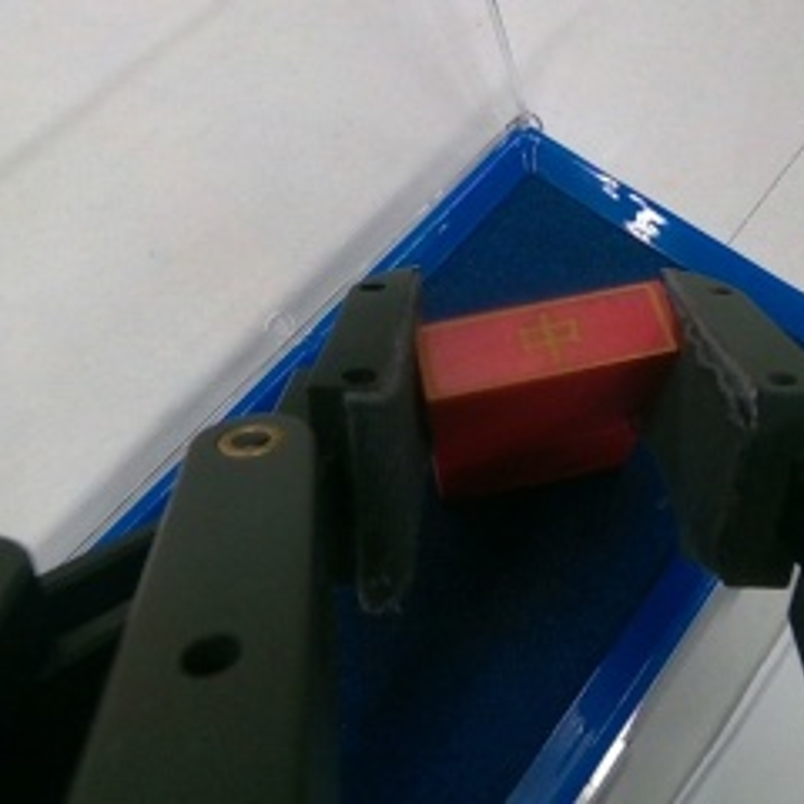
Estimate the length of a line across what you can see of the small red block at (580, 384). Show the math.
Physical size ≈ 2.9 cm
Edge pixels: (431, 412), (668, 368)
Apparent size = √((668 − 431)² + (412 − 368)²) = 241 px
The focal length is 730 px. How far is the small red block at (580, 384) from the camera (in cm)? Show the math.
Depth = focal length × physical size ÷ apparent size = 730 × 2.9 ÷ 241 = 8.8 cm
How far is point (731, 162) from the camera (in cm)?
16.9
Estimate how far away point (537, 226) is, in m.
0.145
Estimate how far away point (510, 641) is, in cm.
11.3
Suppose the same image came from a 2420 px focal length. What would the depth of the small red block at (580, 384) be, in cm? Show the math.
Depth = focal length × physical size ÷ apparent size = 2420 × 2.9 ÷ 241 = 29.1 cm
